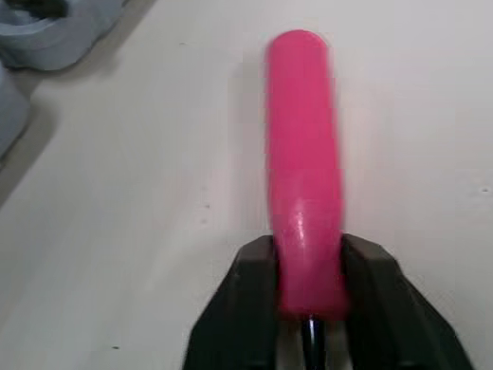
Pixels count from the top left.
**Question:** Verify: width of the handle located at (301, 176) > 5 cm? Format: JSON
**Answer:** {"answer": false}

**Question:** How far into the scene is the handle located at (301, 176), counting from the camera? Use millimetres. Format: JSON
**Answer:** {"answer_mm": 96}

